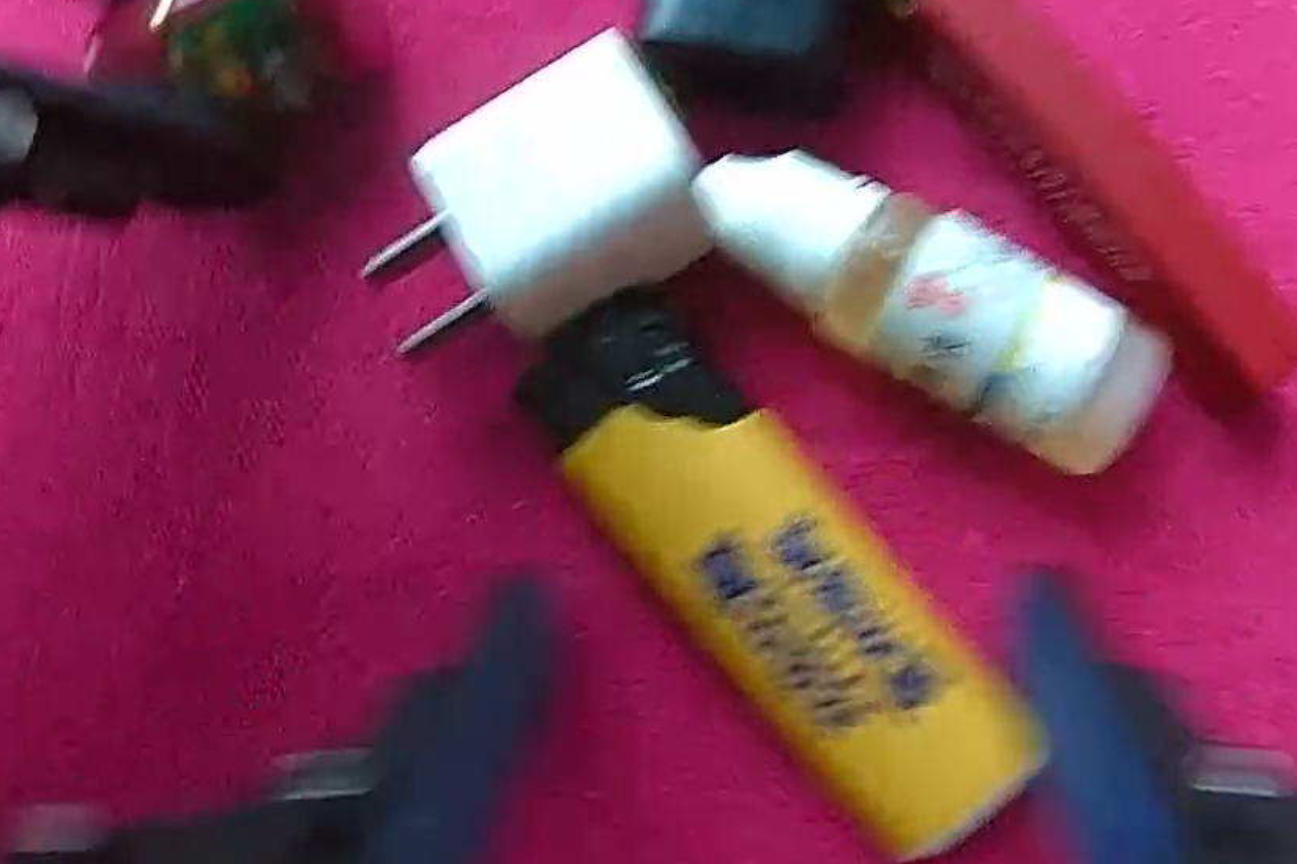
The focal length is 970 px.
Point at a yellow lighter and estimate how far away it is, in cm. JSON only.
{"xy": [791, 620], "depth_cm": 10.5}
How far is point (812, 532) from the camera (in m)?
0.11
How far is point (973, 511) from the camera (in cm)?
11.9
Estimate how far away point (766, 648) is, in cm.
10.5
